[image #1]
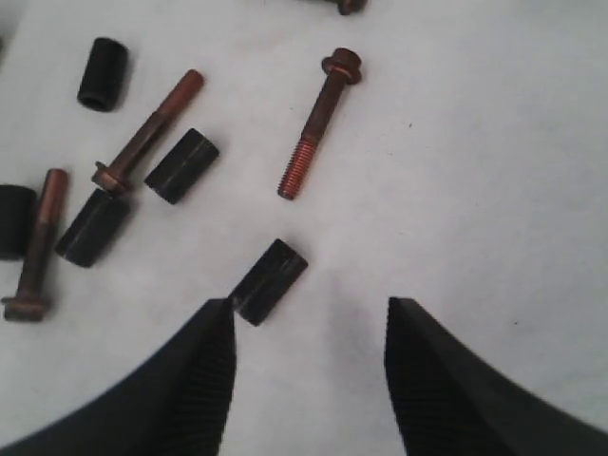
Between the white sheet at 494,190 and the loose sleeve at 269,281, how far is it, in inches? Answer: Roughly 4.1 in.
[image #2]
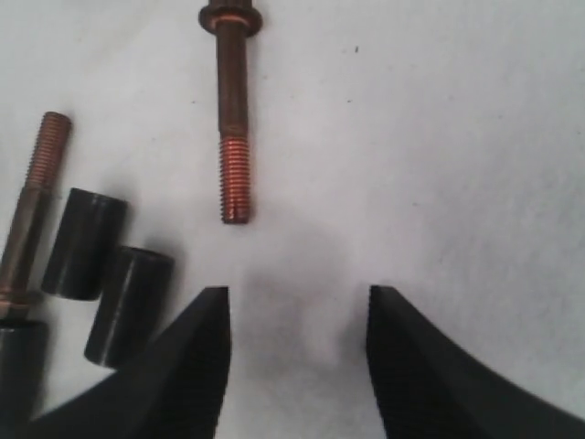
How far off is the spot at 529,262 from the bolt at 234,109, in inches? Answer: That's roughly 3.7 in.
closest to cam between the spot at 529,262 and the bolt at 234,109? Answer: That's the spot at 529,262.
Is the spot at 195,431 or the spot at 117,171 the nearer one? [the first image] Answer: The spot at 195,431.
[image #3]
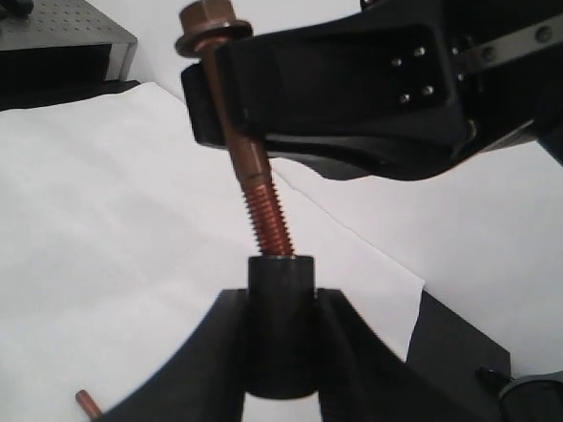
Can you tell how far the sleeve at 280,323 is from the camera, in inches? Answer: 4.3 in or so.
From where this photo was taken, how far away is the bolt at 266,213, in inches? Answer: Estimated at 4.7 in.
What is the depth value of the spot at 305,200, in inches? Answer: Depth: 30.9 in.
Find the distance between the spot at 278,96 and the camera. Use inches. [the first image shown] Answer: It's roughly 9.2 in from the lens.
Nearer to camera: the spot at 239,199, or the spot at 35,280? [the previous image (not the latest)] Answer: The nearer one is the spot at 239,199.
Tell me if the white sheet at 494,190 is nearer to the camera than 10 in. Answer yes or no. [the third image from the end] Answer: yes
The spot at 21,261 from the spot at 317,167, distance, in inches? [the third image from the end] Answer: Looks like 5.9 in.
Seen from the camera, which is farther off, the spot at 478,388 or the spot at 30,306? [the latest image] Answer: the spot at 478,388
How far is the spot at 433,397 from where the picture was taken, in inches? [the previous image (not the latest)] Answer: It's roughly 2.8 in from the lens.
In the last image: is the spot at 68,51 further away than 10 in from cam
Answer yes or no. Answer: yes
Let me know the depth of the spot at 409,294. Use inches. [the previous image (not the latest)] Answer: Somewhere near 4.9 in.
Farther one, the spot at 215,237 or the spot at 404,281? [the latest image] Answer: Probably the spot at 404,281.
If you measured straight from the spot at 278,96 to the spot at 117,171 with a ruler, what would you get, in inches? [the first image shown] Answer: Best guess: 3.4 in.
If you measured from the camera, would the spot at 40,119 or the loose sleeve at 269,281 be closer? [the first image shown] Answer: That's the loose sleeve at 269,281.
